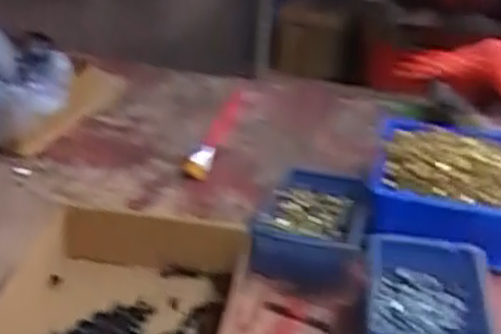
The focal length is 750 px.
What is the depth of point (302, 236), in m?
0.71
